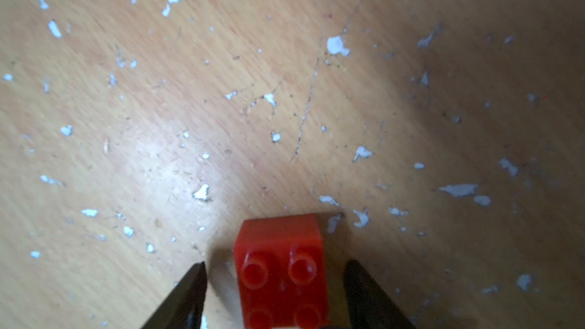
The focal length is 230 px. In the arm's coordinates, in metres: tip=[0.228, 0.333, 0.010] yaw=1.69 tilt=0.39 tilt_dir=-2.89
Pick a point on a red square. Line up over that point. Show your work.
Red square: pixel (279, 244)
Spot straight below the gripper: (270, 274)
Gap right in the picture ≈ 0.003 m
Gap up in the picture ≈ 0.020 m
Picture right, in the arm's axes = (cos(yaw), sin(yaw)) = (cos(1.69), sin(1.69)) = (-0.119, 0.993)
Picture up, in the arm's axes = (-sin(yaw), cos(yaw)) = (-0.993, -0.119)
Move = gap right * picture right + gap up * picture up = 0.003 * (-0.119, 0.993) + 0.020 * (-0.993, -0.119) = (-0.020, 0.001) m
Goal = tip + move = (0.228, 0.333) + (-0.020, 0.001) = (0.208, 0.334) m
Length of the move = sqrt((-0.020)^2 + 0.001^2) = 0.02002 m
Lined up before moving (within 0.02 m)? 0.02002 >= 0.02, so no
